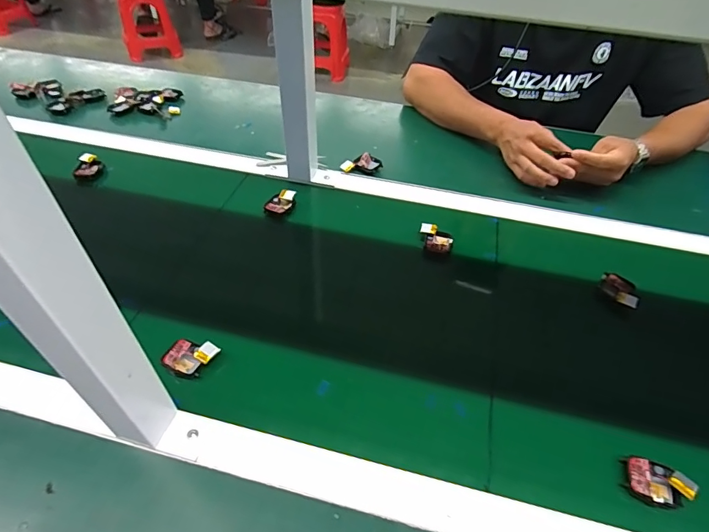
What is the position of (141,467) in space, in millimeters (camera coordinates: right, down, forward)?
(-187, 177, 371)

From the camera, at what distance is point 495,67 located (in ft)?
2.836

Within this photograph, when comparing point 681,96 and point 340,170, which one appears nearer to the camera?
point 340,170

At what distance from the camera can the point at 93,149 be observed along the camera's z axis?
70.1cm

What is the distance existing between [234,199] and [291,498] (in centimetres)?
44.5

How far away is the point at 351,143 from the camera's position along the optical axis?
76.7cm

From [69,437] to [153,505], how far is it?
0.110 m

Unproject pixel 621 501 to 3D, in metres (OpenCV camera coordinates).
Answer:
(0.237, 0.209, 0.369)

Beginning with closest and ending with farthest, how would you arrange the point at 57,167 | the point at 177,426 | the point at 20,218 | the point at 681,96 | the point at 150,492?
the point at 20,218 → the point at 150,492 → the point at 177,426 → the point at 57,167 → the point at 681,96

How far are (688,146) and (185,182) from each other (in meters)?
0.879

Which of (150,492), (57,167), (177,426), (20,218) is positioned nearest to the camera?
(20,218)

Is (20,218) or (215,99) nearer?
(20,218)

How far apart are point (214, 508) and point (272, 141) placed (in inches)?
24.16

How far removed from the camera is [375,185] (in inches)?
27.15

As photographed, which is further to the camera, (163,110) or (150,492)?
(163,110)

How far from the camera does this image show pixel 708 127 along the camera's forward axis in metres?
0.751

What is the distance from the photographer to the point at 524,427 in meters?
0.417

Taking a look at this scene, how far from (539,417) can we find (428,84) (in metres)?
0.639

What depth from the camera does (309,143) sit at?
2.116 feet

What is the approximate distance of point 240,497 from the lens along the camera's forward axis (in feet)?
1.173

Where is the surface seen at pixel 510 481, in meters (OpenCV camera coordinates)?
(0.142, 0.196, 0.381)

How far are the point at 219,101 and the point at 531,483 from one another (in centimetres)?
86.1

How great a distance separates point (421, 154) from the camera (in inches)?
30.51
